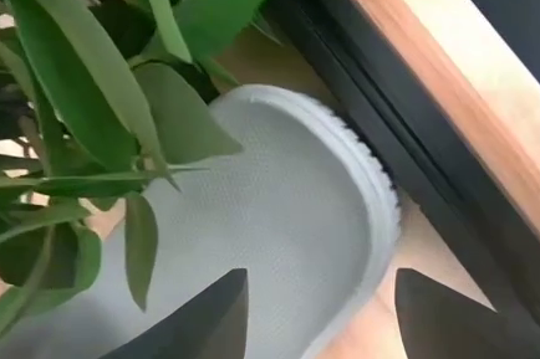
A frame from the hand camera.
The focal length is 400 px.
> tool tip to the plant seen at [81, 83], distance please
About 7.4 cm from the plant seen at [81, 83].
